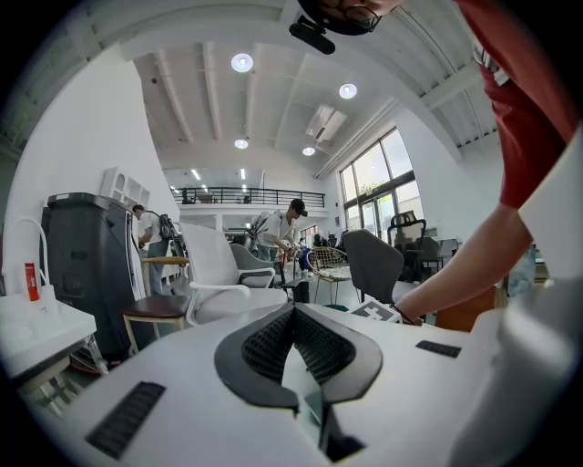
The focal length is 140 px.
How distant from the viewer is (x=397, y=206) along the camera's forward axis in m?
3.498

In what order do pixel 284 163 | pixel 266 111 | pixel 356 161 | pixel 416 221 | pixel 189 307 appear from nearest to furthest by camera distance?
pixel 189 307, pixel 416 221, pixel 266 111, pixel 356 161, pixel 284 163

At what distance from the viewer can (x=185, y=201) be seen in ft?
16.595

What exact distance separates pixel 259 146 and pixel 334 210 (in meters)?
4.406

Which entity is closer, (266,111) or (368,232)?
(368,232)

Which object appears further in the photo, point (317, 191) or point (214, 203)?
point (317, 191)

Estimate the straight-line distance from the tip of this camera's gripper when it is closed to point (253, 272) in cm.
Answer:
98.2

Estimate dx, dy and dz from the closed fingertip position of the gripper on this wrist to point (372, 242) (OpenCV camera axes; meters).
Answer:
(0.405, -0.024, 0.538)

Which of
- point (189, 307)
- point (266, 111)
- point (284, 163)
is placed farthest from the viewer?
point (284, 163)

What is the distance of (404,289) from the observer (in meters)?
0.744

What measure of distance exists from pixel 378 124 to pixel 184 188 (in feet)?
25.556

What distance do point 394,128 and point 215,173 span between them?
22.777 feet

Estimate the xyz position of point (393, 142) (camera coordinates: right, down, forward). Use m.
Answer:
(3.136, -2.868, 3.162)

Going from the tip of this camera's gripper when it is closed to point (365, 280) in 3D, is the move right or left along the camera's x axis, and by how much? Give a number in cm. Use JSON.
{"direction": "right", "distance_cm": 44.7}

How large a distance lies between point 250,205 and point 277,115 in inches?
145.30

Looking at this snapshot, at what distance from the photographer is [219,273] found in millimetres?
725

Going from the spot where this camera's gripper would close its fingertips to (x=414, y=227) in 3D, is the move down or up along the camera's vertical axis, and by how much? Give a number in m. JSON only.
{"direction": "up", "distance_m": 0.153}

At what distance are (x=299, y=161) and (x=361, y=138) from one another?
9.459 ft

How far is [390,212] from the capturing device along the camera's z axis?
382.0 centimetres

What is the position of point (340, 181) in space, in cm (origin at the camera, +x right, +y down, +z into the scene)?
(212.3, -237.1, 559.1)

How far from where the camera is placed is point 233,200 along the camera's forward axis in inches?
221.31

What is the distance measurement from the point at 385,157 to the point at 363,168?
1026 millimetres

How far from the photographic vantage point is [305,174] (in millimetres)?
6017

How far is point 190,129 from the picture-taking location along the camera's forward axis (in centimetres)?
417.9

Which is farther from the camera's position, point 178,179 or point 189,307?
point 178,179

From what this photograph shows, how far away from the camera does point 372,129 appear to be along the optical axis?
3.442m

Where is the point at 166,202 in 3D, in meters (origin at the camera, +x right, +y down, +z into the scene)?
(-3.002, -0.825, 2.590)
